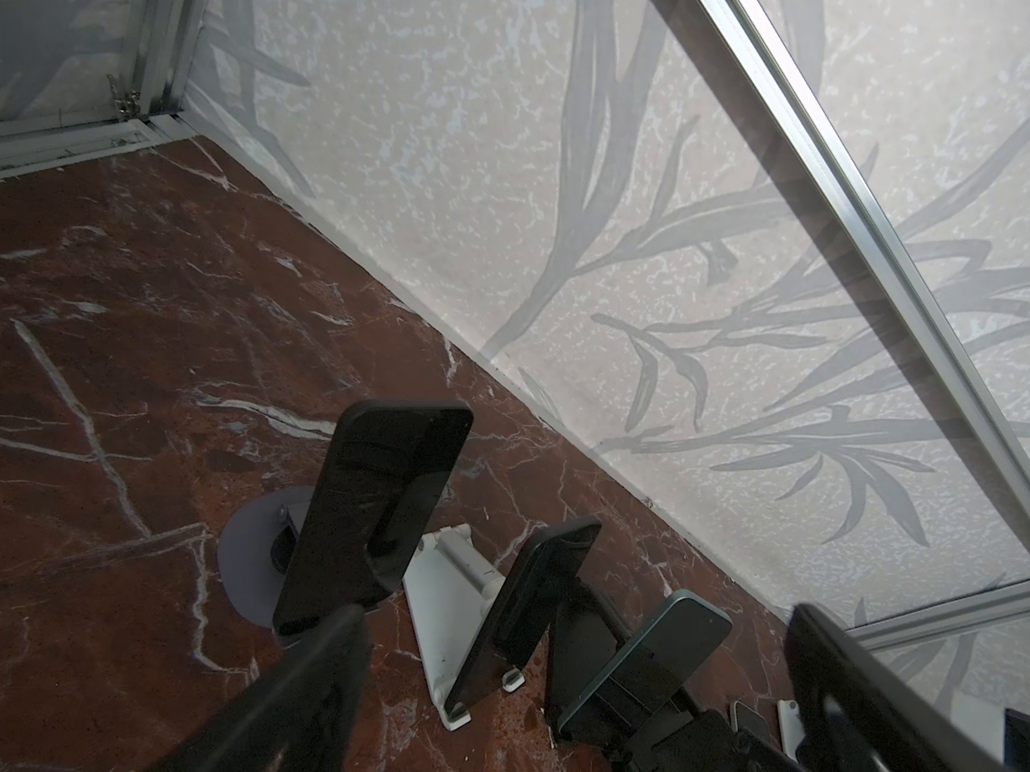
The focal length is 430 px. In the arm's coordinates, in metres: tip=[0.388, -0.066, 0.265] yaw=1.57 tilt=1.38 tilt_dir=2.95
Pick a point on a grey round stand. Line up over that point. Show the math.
Grey round stand: pixel (250, 580)
Spot straight below the gripper: below the picture
Error right in the picture ≈ -0.029 m
Error up in the picture ≈ 0.088 m
Picture right, in the arm's axes = (cos(yaw), sin(yaw)) = (cos(1.57), sin(1.57)) = (0.001, 1.000)
Picture up, in the arm's axes = (-sin(yaw), cos(yaw)) = (-1.000, 0.001)
Move = error right * picture right + error up * picture up = -0.029 * (0.001, 1.000) + 0.088 * (-1.000, 0.001) = (-0.088, -0.029) m
New position = tip + move = (0.388, -0.066) + (-0.088, -0.029) = (0.300, -0.095) m
Distance to move = sqrt((-0.088)^2 + (-0.029)^2) = 0.093 m
Lined up to begin with (within 0.02 m)? 0.093 >= 0.02, so no
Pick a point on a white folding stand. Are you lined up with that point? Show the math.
White folding stand: pixel (452, 583)
Spot straight below the gripper: below the picture
Error right in the picture ≈ 0.092 m
Error up in the picture ≈ 0.115 m
Picture right, in the arm's axes = (cos(yaw), sin(yaw)) = (cos(1.57), sin(1.57)) = (0.001, 1.000)
Picture up, in the arm's axes = (-sin(yaw), cos(yaw)) = (-1.000, 0.001)
Move = error right * picture right + error up * picture up = 0.092 * (0.001, 1.000) + 0.115 * (-1.000, 0.001) = (-0.115, 0.092) m
New position = tip + move = (0.388, -0.066) + (-0.115, 0.092) = (0.273, 0.026) m
Distance to move = sqrt((-0.115)^2 + 0.092^2) = 0.147 m
Lined up (within 0.02 m)? 0.147 >= 0.02, so no
